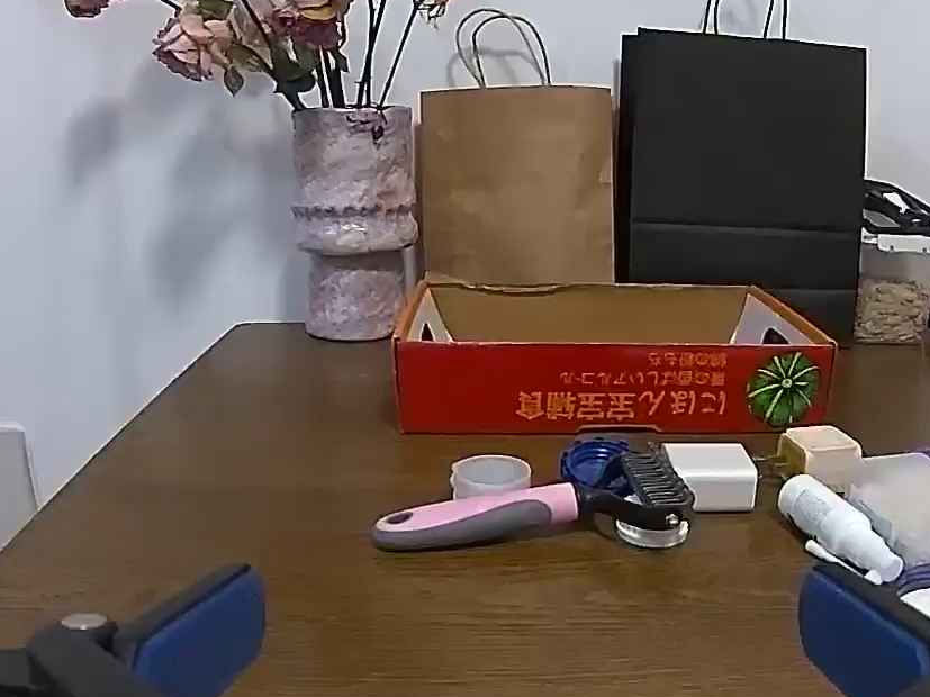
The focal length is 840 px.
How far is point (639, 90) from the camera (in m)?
0.801
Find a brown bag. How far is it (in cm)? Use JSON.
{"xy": [516, 163], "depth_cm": 85.8}
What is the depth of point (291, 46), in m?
0.765
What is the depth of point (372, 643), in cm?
36.1
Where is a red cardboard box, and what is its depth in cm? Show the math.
Pixel: (673, 356)
Opposite edges: (393, 356), (833, 361)
Size in pixels = √((833 - 393)² + (361 - 356)²) = 440 px
True size ≈ 32.3 cm
Distance from the camera = focal length × true size / size in pixels = 840 × 32.3 / 440 = 61.7 cm
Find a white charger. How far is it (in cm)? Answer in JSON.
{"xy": [716, 468], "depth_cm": 48.6}
